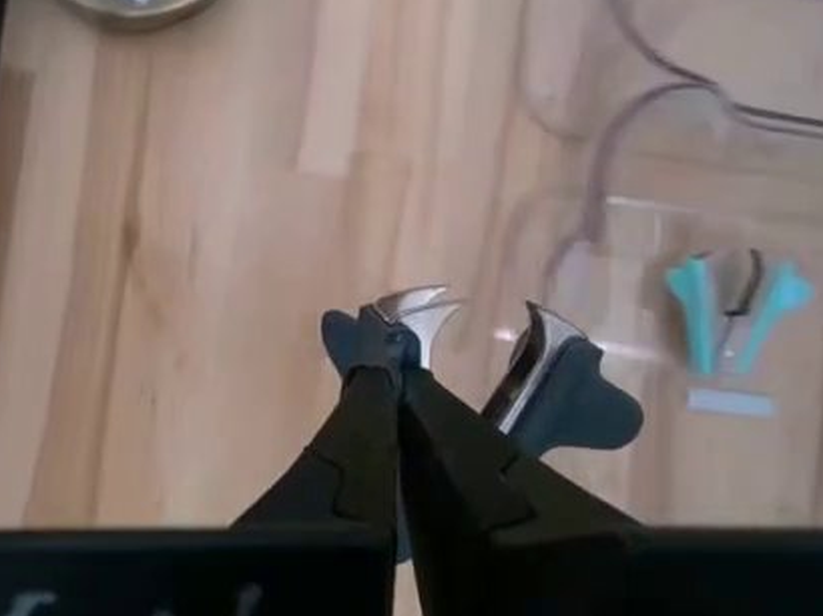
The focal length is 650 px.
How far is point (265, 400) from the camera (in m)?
0.281
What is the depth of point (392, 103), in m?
0.287
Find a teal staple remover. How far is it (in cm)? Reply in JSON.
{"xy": [737, 291], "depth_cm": 28.3}
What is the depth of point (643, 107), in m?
0.295
